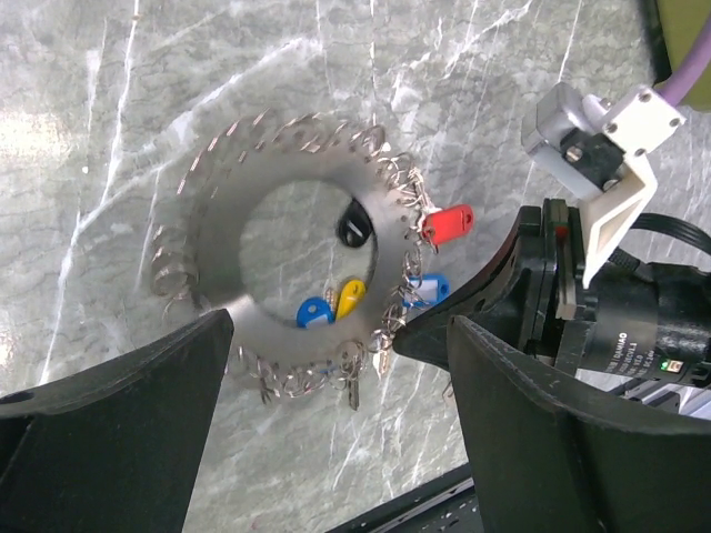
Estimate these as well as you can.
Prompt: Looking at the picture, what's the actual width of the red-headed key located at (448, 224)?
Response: 2.3 centimeters.

